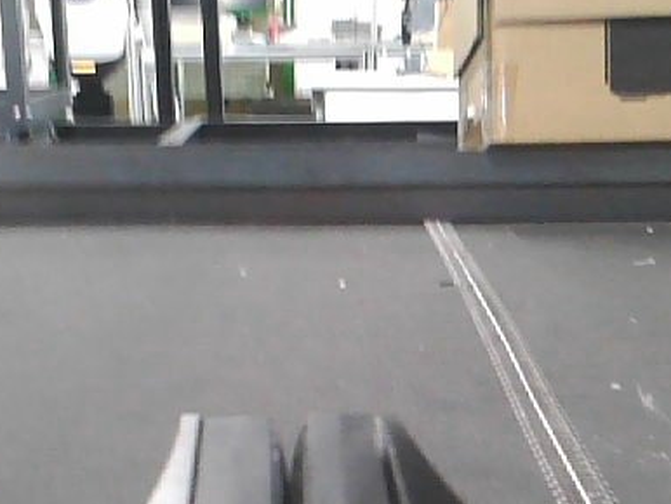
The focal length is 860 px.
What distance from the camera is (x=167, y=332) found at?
24.85 inches

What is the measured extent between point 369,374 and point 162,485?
0.469m

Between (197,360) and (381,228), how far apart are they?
1.225ft

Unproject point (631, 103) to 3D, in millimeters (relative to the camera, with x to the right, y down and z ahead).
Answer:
(296, -149, 886)

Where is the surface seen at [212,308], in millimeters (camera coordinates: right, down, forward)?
(-98, 45, 679)

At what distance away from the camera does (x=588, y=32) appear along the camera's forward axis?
0.880 meters

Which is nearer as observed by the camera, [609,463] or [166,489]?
[166,489]

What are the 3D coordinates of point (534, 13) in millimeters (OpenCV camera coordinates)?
(198, -239, 874)

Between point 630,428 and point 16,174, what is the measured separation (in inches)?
26.73

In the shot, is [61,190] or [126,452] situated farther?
[61,190]

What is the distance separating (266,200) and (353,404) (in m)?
0.438

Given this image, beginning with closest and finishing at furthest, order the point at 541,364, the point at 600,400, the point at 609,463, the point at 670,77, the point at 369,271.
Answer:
the point at 609,463 < the point at 600,400 < the point at 541,364 < the point at 369,271 < the point at 670,77

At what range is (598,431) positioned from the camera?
1.626ft

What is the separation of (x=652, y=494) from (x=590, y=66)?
1.811 feet

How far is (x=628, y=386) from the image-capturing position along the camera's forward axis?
55.2 centimetres

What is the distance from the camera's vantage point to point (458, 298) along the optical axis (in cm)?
70.0

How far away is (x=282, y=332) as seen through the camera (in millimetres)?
629

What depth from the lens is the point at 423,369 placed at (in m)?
0.571

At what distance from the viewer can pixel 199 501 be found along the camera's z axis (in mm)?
94

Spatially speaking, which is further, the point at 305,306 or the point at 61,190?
the point at 61,190

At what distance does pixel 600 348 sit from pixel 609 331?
3.6cm

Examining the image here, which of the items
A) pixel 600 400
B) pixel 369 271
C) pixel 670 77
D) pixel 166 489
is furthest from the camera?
pixel 670 77

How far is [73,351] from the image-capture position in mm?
595
